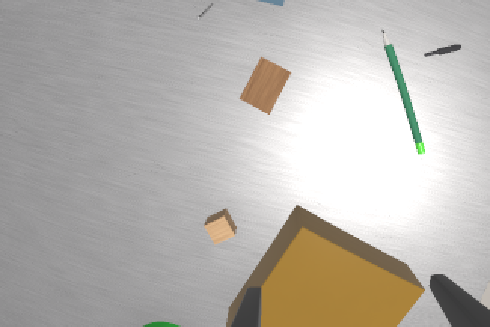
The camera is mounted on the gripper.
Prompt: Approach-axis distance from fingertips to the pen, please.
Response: 27 cm.

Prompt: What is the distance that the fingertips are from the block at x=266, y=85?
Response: 24 cm.

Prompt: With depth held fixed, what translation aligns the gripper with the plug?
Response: 15 cm to the right, 11 cm up.

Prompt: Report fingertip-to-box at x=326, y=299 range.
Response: 25 cm.

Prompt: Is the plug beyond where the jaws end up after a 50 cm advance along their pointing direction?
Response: Nope.

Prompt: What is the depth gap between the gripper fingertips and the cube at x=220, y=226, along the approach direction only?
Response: 25 cm.

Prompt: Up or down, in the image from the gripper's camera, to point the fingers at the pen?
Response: Up.

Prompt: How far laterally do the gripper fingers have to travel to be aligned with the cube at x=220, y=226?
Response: 9 cm to the left.

